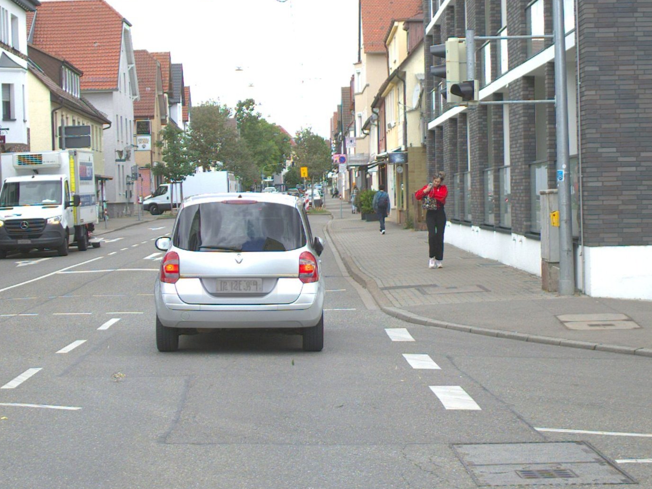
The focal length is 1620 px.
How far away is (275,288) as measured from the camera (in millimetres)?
15012

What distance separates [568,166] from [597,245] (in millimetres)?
3237

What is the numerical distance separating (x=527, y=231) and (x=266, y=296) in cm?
1484

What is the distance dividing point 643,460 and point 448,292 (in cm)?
1373

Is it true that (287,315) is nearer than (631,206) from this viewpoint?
Yes

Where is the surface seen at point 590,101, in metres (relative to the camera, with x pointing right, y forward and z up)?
(3.98, 24.55, 2.14)

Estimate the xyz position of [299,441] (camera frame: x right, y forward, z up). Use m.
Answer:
(-0.16, 9.95, -1.20)

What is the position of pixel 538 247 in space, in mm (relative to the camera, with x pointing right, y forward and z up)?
(3640, 27863, -53)

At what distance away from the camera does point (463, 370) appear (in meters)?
14.4

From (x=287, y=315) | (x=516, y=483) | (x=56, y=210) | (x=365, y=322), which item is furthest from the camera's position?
(x=56, y=210)

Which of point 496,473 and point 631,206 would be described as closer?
point 496,473

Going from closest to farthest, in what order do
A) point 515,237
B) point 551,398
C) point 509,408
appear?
point 509,408
point 551,398
point 515,237

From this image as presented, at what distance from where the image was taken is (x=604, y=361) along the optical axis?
1566 cm

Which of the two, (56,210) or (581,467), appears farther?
(56,210)

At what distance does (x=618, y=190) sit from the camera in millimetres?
21068

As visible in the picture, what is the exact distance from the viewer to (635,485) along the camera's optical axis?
8525 millimetres

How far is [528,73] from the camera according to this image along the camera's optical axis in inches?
1125

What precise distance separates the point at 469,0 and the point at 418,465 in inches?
1291

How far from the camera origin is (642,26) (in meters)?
21.0

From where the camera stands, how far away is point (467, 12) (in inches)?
1665

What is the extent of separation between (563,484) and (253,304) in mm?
6701

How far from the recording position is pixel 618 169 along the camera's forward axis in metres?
21.0

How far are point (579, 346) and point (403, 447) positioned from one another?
738 cm
